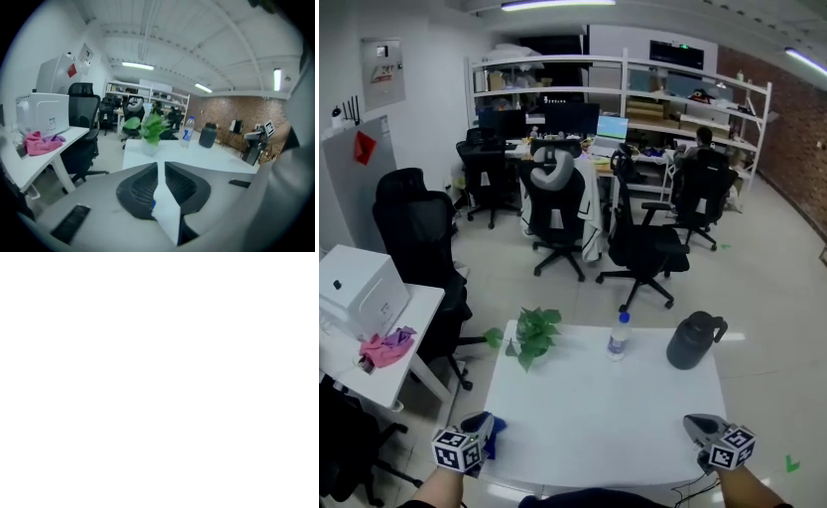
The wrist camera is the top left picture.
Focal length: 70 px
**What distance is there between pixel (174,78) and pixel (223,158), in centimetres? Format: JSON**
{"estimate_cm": 432.9}

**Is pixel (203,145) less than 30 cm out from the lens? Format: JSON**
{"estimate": false}

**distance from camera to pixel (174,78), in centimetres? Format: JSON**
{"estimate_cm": 370.3}

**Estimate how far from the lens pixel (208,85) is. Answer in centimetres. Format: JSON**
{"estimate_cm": 333.8}

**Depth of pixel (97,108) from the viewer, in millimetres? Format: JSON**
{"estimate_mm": 725}

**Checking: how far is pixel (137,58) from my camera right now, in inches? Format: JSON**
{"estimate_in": 90.3}

